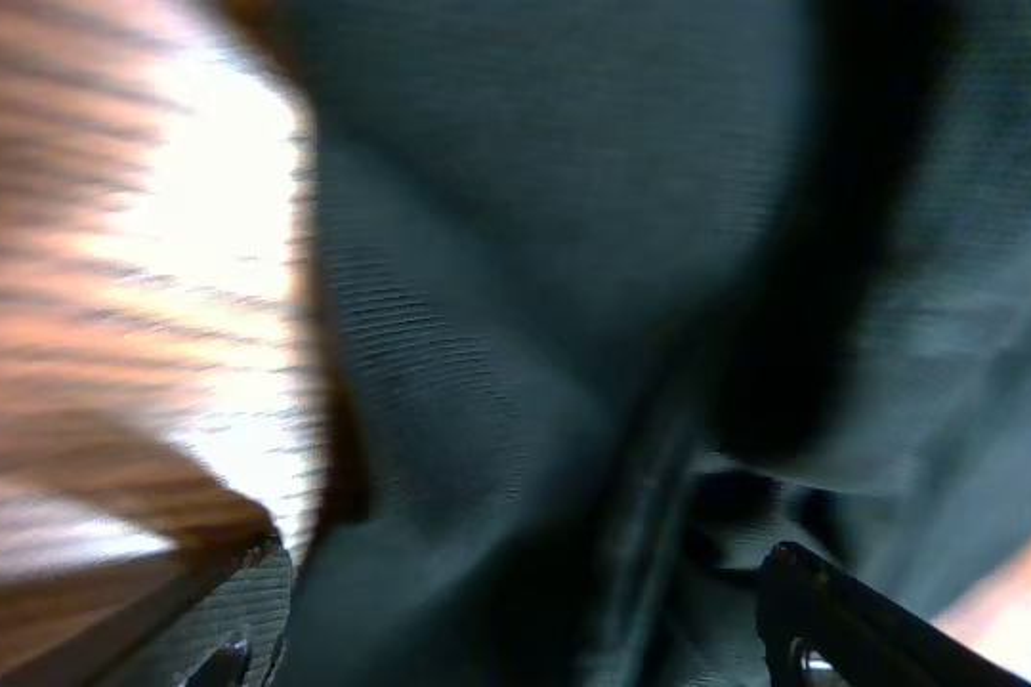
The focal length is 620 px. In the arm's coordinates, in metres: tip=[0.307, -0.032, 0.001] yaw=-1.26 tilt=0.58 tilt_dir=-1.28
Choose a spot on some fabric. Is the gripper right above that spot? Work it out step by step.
Fabric: at (726, 268)
Going straight down, the gripper lands at: (464, 501)
Gap right in the image ~ 0.058 m
Gap up in the image ~ 0.032 m
Image right, in the arm's axes = (cos(yaw), sin(yaw)) = (cos(-1.26), sin(-1.26)) = (0.306, -0.952)
Image up, in the arm's axes = (-sin(yaw), cos(yaw)) = (0.952, 0.306)
Move = gap right * image right + gap up * image up = 0.058 * (0.306, -0.952) + 0.032 * (0.952, 0.306) = (0.048, -0.045) m
New position = tip + move = (0.307, -0.032) + (0.048, -0.045) = (0.355, -0.077) m
Distance to move = sqrt(0.048**2 + (-0.045)**2) = 0.066 m
Lined up (within 0.02 m)? 0.066 >= 0.02, so no
